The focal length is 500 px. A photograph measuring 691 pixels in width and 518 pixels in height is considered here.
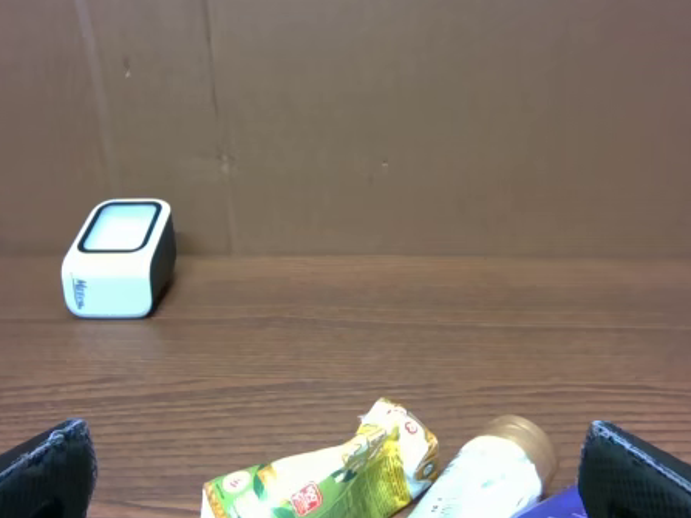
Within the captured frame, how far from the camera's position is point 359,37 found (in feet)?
1.788

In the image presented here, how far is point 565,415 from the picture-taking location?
37.1 cm

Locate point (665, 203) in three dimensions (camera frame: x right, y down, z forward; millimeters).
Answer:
(383, -67, 606)

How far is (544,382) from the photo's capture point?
1.330 feet

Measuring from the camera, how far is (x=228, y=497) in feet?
0.814

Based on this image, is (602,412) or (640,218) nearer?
(602,412)

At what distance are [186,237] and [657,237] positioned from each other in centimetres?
59.4

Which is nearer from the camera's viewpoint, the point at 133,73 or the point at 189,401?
the point at 189,401

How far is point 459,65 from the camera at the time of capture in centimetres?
55.3

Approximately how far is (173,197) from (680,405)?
1.852ft

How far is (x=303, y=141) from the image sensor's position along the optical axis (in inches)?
23.38

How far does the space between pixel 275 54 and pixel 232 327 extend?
0.303 meters

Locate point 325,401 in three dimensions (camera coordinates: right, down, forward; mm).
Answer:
(-16, 110, 386)

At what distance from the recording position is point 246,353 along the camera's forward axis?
1.464 feet

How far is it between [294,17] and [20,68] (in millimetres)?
329

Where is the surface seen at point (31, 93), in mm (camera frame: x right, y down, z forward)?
(-374, -197, 586)

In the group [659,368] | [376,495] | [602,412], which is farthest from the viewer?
[659,368]

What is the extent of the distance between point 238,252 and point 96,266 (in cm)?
20.2

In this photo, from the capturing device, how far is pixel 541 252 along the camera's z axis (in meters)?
0.636

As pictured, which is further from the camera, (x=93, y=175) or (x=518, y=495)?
(x=93, y=175)

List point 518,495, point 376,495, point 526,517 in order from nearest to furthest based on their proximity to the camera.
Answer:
point 526,517, point 518,495, point 376,495

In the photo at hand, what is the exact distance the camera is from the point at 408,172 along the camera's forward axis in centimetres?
60.4

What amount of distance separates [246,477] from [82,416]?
7.34 inches
